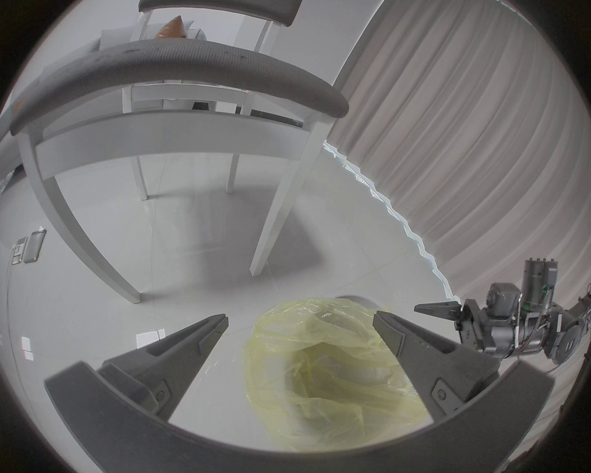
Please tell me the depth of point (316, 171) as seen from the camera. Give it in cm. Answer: 106.4 centimeters
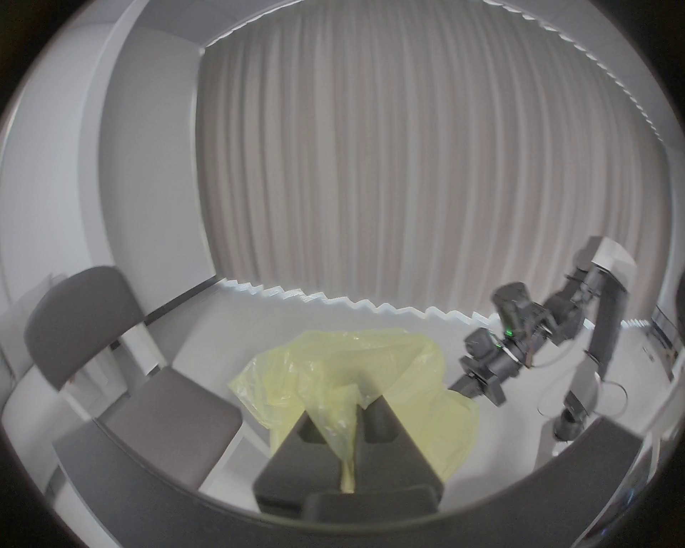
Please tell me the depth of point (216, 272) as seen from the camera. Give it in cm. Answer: 187.5 centimeters
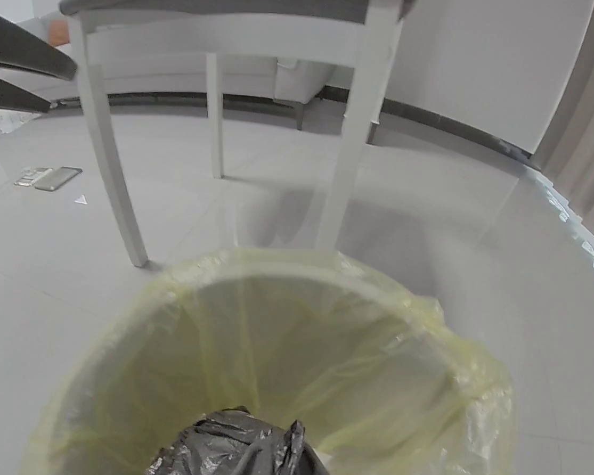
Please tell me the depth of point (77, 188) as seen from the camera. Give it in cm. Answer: 68.4 centimeters
